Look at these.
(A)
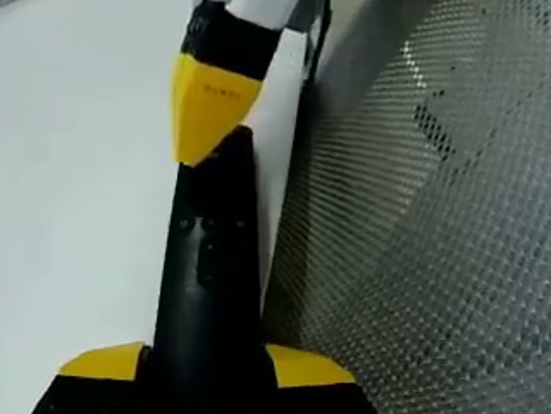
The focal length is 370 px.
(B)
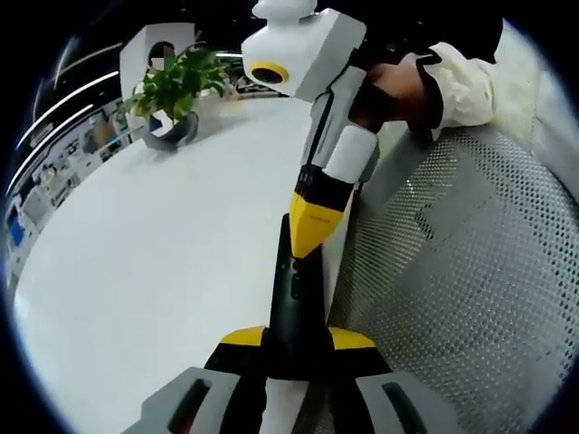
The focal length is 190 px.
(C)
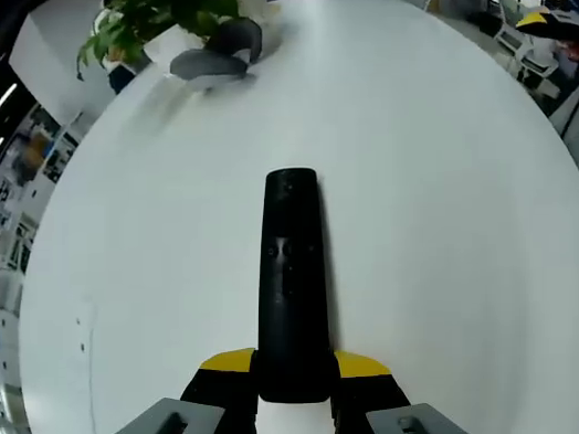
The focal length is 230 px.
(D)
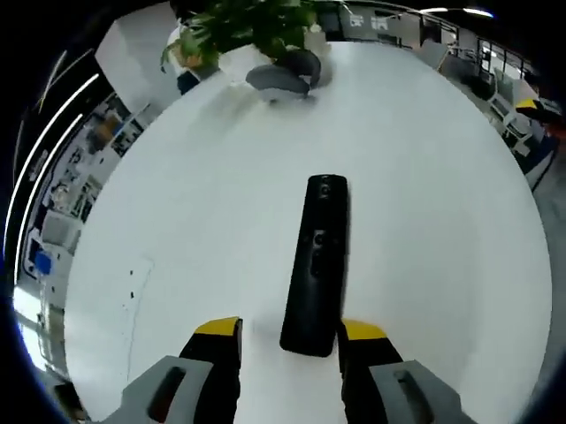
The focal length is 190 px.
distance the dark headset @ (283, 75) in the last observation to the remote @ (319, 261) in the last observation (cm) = 27.3
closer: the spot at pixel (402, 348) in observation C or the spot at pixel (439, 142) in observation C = spot at pixel (402, 348) in observation C
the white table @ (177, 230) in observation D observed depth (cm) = 20.3
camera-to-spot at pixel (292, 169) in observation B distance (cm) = 29.3
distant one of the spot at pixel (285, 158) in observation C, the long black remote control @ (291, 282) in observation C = spot at pixel (285, 158) in observation C
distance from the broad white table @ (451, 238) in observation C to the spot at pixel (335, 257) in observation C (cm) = 8.3
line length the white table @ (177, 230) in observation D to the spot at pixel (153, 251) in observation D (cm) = 5.1
